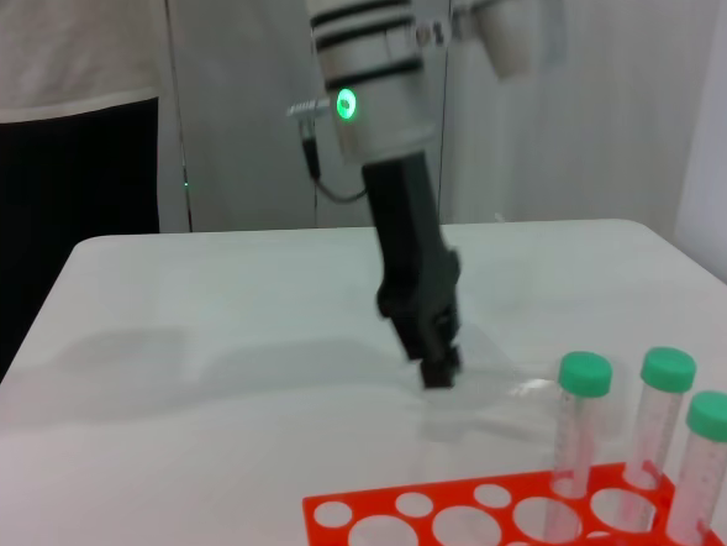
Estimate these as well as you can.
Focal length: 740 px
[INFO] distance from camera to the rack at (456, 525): 34.4cm.
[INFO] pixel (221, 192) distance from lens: 168.7cm.
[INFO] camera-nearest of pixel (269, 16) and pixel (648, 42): Pixel (648, 42).
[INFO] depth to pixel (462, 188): 151.0cm.
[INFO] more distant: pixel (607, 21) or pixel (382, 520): Pixel (607, 21).
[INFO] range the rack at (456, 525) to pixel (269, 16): 136.2cm.
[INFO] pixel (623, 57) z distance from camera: 87.9cm.
